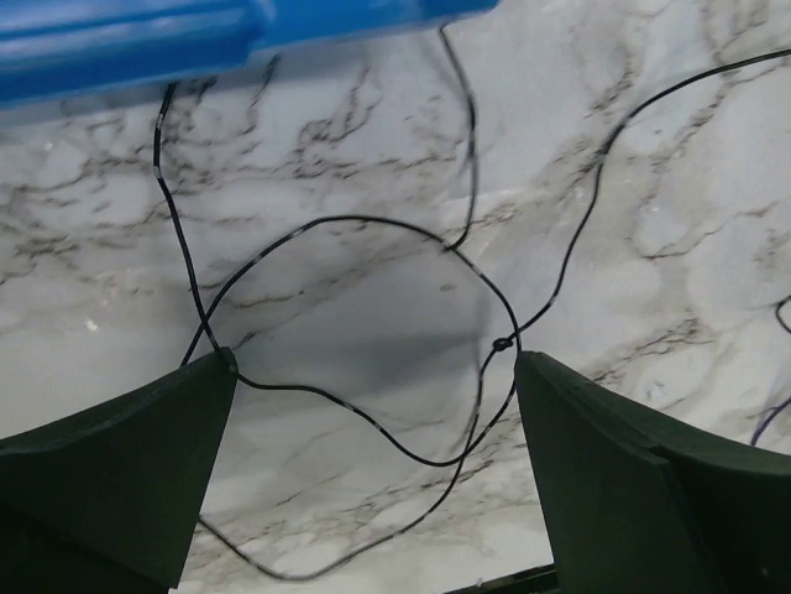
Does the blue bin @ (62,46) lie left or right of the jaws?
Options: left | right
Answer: left
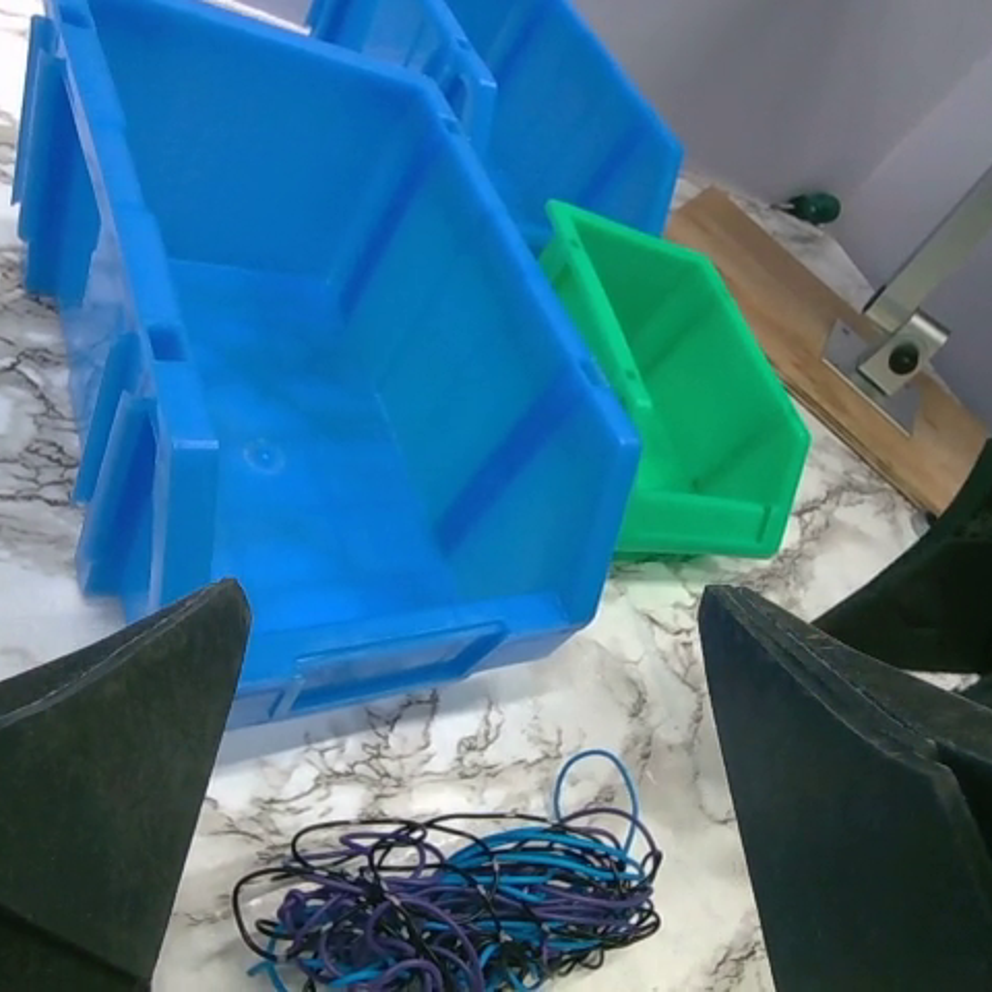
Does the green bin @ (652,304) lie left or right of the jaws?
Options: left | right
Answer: right
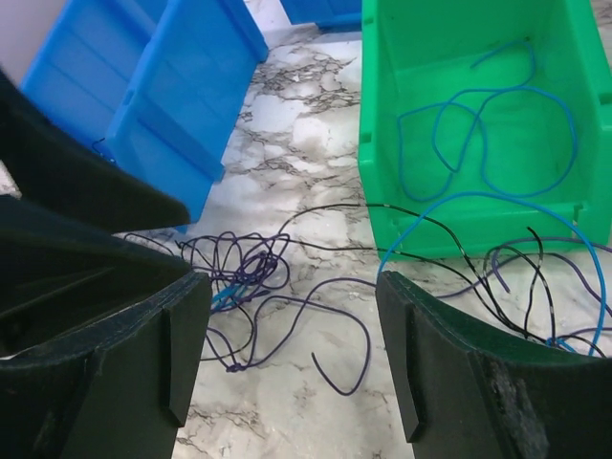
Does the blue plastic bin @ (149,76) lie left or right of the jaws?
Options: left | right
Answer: left
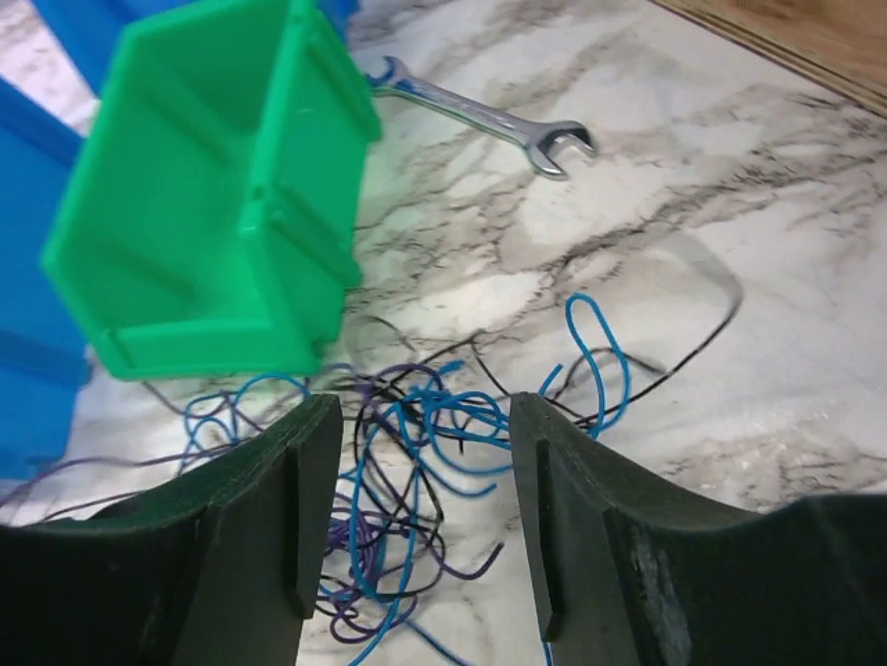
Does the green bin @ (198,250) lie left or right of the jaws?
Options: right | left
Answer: left
